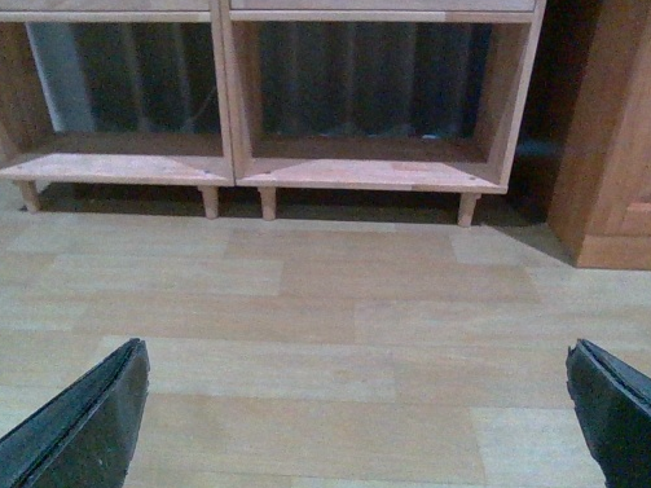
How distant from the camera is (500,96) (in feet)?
3.643

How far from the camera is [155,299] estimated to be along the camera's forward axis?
0.958 meters

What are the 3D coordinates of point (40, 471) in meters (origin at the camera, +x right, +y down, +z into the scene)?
(-0.038, 0.030, 0.067)

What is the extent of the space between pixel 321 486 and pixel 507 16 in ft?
2.795

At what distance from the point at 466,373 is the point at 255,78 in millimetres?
840

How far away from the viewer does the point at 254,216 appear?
1214mm

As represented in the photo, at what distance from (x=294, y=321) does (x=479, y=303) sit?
13.52 inches

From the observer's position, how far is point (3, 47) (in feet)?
3.740

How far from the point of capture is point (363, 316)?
3.031 feet

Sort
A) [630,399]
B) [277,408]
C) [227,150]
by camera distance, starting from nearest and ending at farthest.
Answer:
[630,399] → [277,408] → [227,150]

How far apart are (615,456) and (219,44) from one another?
1.033m

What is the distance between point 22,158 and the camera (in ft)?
4.118

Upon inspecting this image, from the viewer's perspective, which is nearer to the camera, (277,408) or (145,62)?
(277,408)

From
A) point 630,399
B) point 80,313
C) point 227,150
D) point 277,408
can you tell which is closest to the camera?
point 630,399

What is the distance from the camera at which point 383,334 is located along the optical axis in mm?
886

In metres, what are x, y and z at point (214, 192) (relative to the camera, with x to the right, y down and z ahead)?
(-0.257, -0.120, 1.185)

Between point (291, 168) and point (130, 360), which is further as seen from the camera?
point (291, 168)

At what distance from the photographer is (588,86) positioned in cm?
99.3

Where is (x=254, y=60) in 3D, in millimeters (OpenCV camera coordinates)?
(-169, -436, 1215)

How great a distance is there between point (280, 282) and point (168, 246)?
278 millimetres

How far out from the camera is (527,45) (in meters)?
0.973

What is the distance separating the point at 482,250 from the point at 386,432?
1.719 feet

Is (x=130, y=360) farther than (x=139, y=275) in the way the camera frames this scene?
No
